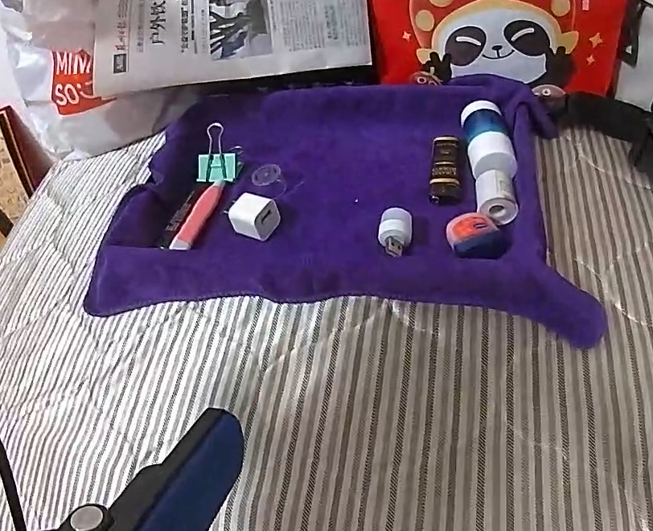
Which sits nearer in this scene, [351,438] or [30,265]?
[351,438]

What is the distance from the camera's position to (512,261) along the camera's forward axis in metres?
0.285

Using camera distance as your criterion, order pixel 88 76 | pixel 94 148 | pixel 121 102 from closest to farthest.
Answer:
1. pixel 88 76
2. pixel 121 102
3. pixel 94 148

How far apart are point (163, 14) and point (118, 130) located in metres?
0.155

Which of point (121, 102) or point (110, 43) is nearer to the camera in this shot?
point (110, 43)

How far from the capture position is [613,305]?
28.7cm

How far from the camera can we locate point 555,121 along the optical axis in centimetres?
41.5

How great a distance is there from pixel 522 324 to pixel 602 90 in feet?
0.865

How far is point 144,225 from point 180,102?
0.661 ft

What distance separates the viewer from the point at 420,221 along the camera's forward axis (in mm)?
365

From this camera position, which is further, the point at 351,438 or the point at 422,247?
the point at 422,247

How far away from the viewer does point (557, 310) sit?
273 millimetres

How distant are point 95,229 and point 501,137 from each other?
0.394 m

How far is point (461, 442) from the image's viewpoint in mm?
260

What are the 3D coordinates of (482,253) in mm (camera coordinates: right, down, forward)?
(103, -8, 318)

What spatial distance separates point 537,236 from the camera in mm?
295

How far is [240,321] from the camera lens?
1.155 feet

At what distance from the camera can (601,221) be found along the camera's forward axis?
33.3 centimetres

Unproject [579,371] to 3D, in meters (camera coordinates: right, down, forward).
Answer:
(0.150, 0.065, 0.265)

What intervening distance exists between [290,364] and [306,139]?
0.752 feet

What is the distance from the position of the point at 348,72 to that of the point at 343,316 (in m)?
0.263

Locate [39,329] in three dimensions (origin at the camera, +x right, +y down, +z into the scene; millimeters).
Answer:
(-272, 56, 404)

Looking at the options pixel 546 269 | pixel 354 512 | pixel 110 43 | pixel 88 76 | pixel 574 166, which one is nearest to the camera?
pixel 354 512
